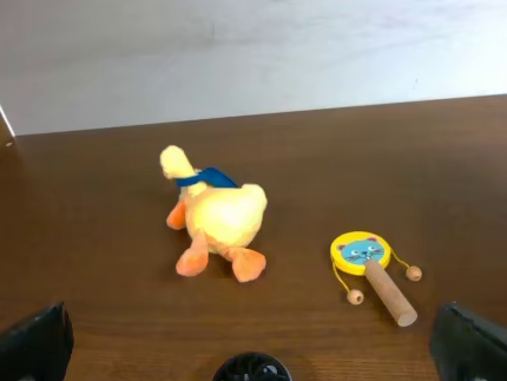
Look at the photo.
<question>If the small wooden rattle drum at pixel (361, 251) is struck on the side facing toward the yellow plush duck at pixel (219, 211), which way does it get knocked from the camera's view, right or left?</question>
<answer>right</answer>
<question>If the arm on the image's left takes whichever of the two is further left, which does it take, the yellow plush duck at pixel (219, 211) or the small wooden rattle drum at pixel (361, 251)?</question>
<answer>the yellow plush duck</answer>
